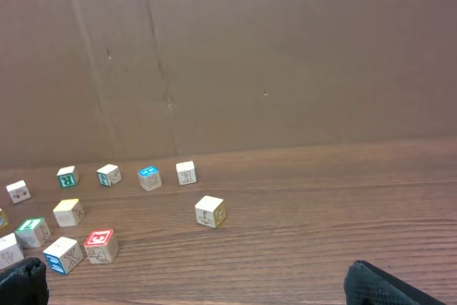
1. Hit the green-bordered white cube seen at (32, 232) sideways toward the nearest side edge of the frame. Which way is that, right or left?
Left
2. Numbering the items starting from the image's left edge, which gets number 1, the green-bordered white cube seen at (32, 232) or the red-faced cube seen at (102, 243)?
The green-bordered white cube
